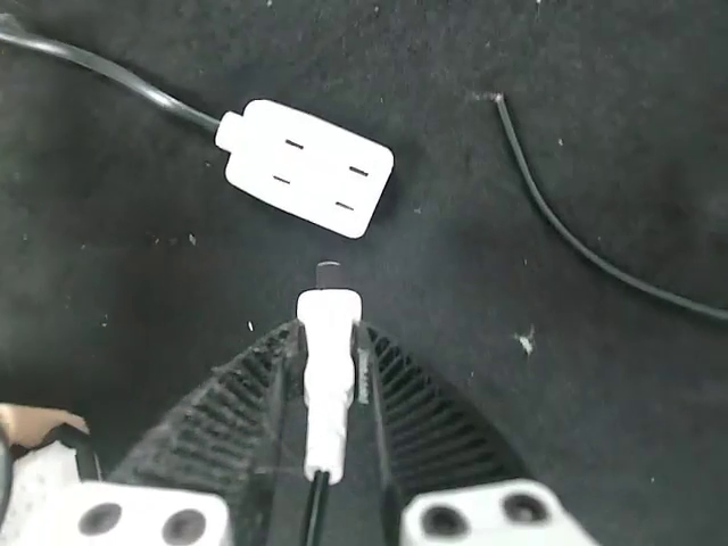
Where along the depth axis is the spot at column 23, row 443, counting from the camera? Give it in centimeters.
19.4 cm

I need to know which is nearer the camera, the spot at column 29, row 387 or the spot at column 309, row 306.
the spot at column 309, row 306

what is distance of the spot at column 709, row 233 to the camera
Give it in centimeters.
17.7 cm

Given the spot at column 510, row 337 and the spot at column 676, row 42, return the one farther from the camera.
the spot at column 510, row 337

